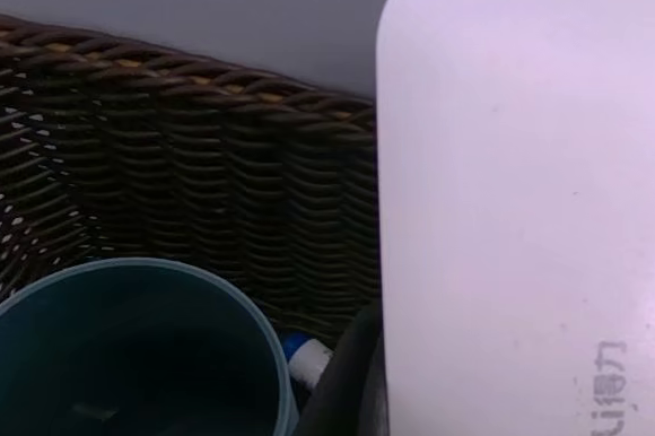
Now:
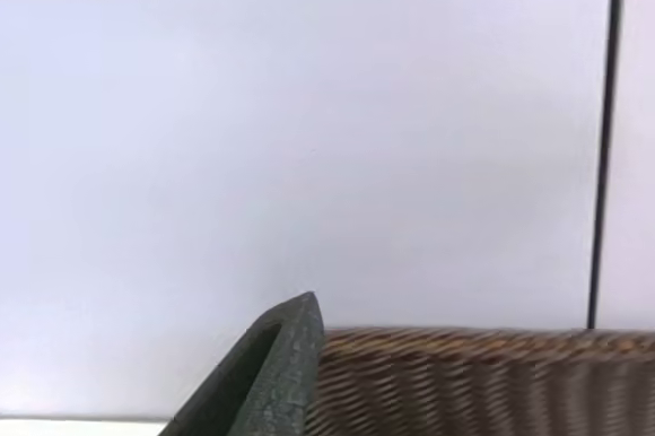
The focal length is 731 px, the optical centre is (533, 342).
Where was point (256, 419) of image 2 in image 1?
on the gripper
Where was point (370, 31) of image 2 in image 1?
out of view
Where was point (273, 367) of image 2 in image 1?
on the gripper
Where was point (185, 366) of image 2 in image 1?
out of view
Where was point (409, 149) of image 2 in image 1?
out of view
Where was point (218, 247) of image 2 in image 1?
out of view
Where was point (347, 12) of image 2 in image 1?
out of view
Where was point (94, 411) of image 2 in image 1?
out of view
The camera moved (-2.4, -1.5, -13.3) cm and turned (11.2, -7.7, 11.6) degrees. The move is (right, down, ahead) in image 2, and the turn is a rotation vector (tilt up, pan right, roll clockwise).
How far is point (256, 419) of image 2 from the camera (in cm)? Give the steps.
Match in image 1: it moves with the camera, so can't triangulate
Depth ≈ 9.2 cm
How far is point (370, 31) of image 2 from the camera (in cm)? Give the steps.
Match in image 1: out of view, so can't triangulate
Depth ≈ 23.7 cm
